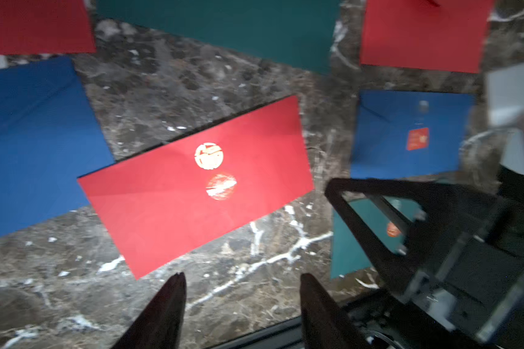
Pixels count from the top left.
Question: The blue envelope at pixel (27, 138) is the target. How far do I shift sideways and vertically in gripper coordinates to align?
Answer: 16.4 centimeters left, 3.3 centimeters up

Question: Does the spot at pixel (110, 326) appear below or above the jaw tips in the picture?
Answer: below

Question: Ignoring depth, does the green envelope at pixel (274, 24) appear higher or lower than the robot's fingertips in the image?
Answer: higher

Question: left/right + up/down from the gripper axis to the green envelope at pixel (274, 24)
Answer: 3.6 centimeters right, 11.3 centimeters up

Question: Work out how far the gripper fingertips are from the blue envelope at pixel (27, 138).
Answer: roughly 19.1 centimeters

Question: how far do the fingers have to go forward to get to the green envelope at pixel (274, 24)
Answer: roughly 17.6 centimeters

